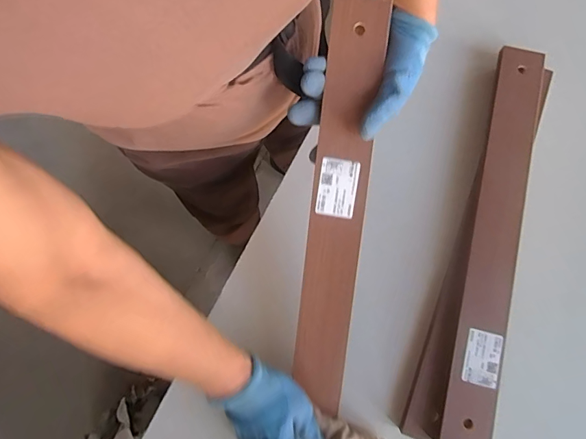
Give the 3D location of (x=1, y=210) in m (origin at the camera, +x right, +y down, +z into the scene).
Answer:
(-0.163, -0.006, 0.242)

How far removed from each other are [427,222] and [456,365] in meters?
0.188

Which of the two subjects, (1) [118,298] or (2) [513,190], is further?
(2) [513,190]

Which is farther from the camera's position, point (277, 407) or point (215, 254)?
point (215, 254)

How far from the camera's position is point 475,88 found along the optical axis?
560 millimetres

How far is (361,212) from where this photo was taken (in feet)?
1.383

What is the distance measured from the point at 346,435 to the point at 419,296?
0.189 metres

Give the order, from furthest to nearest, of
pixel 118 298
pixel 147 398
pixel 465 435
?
pixel 147 398
pixel 465 435
pixel 118 298

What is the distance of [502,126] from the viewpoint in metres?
0.498

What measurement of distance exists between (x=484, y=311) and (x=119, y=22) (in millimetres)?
477

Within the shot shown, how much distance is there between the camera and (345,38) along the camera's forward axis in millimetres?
386

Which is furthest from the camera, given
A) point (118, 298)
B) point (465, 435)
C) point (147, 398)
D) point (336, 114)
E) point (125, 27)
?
point (147, 398)

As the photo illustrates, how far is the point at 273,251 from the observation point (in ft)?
1.842

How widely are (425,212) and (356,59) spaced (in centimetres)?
26.5

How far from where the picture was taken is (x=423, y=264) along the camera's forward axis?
542mm

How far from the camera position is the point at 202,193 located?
749 mm

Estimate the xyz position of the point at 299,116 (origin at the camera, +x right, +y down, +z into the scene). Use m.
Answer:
(0.008, -0.108, 0.408)

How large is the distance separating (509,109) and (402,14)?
224mm

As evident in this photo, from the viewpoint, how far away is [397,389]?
51.2 cm

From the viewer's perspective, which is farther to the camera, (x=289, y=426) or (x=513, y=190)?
(x=513, y=190)

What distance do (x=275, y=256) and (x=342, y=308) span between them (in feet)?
0.473

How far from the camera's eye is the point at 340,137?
0.407 meters

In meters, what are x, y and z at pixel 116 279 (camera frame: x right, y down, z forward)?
(-0.146, 0.048, 0.354)
